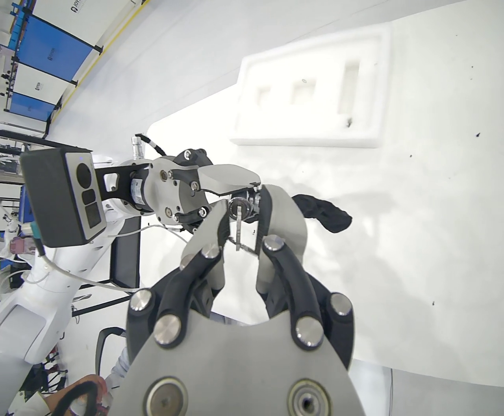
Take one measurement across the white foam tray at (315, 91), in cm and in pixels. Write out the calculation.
Real size ≈ 21.5 cm
Opposite edges: (309, 145), (312, 38)
Size in the image = √((312 - 309)² + (145 - 38)²) = 107 px
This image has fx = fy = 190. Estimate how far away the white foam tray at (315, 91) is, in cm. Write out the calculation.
Depth = focal length × real size / size in the image = 190 × 21.5 / 107 = 38.2 cm
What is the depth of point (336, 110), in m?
0.330
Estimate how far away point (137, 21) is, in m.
2.177
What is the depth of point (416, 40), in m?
0.289
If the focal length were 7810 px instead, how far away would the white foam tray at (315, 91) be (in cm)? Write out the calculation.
Depth = focal length × real size / size in the image = 7810 × 21.5 / 107 = 1569.3 cm
